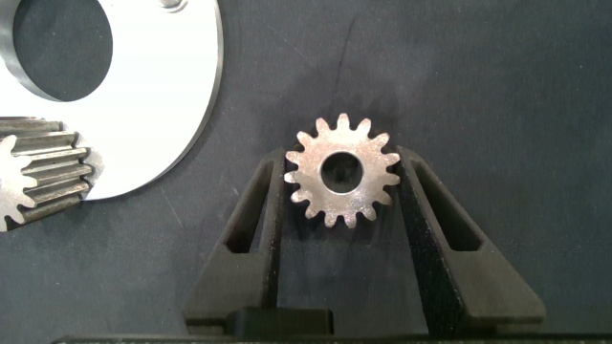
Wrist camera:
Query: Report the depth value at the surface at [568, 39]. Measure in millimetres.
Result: Approximately 119 millimeters.
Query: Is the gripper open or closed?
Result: Partly open, around a gear
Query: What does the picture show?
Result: A small metal gear sits between two dark gripper fingers above a dark surface, with other metal parts at the left.
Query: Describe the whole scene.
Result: Two dark gripper fingers reach in from the bottom of the view, with a small toothed metal gear between their tips. At the left is a shiny, rounded metal plate with a large hole, and a longer toothed metal part lies beside it. The background is a dark, lightly scratched surface.
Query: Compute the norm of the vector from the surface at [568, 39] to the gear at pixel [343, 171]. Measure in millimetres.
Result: Approximately 100 millimeters.
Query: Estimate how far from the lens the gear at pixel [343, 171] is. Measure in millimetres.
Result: Approximately 127 millimeters.
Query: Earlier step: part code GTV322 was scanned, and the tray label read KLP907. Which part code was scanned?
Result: GTV322
